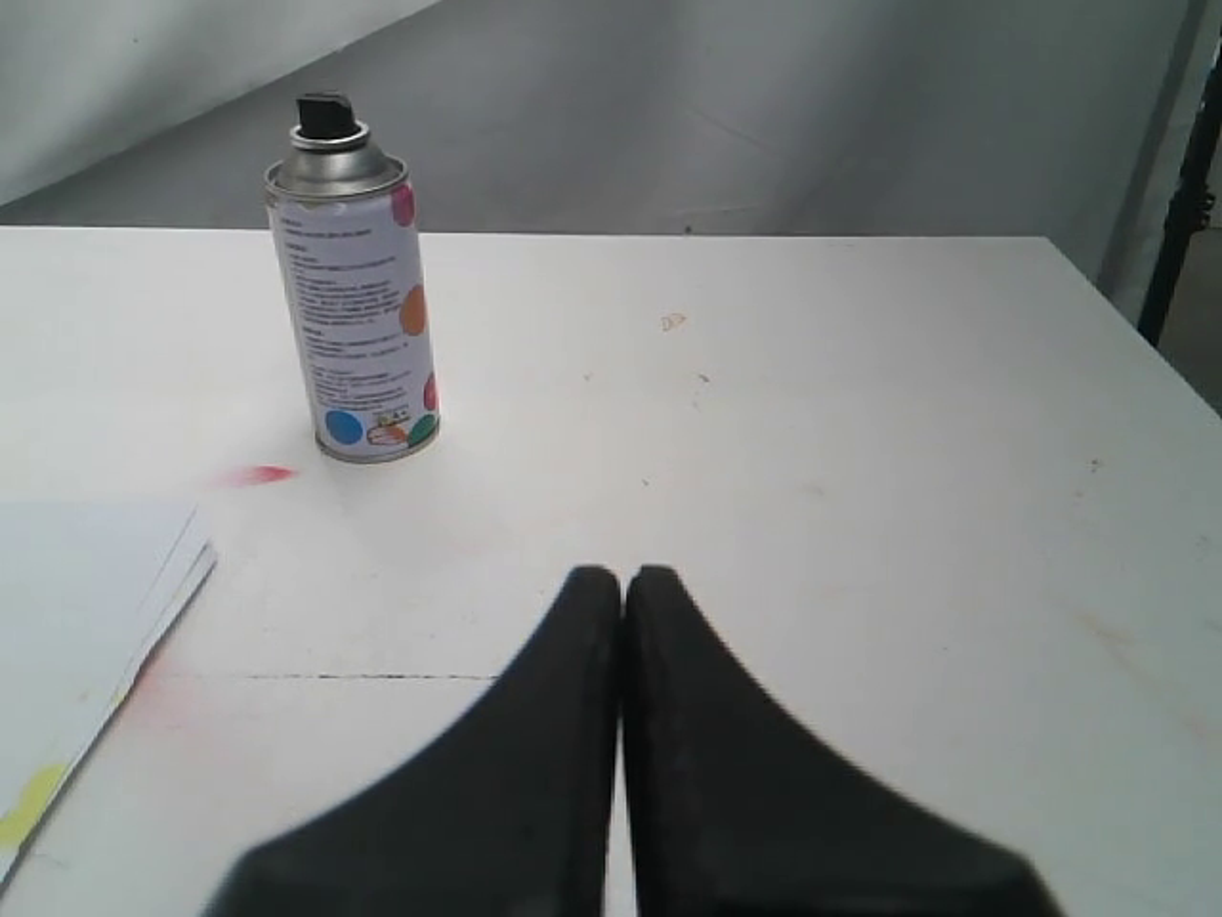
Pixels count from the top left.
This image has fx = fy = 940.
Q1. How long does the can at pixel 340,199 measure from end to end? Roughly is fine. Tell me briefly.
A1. Probably 0.15m.

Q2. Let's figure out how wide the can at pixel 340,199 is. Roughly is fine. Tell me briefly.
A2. Somewhere near 0.05m.

